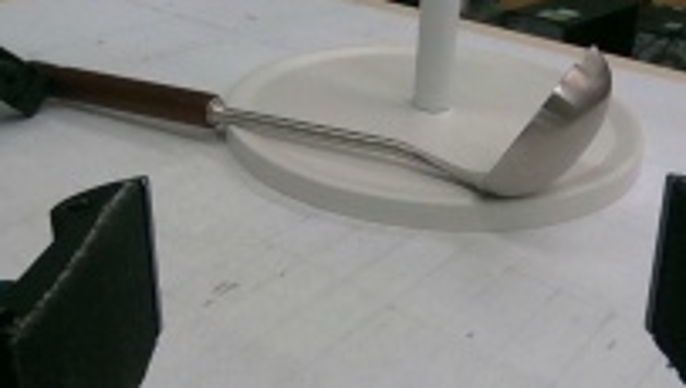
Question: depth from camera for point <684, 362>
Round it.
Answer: 10 cm.

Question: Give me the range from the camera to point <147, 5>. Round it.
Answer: 58 cm.

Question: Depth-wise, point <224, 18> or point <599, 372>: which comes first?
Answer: Point <599, 372>.

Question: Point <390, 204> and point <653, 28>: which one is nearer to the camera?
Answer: Point <390, 204>.

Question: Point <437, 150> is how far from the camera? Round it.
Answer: 33 cm.

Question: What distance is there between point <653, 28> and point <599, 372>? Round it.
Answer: 207 cm.

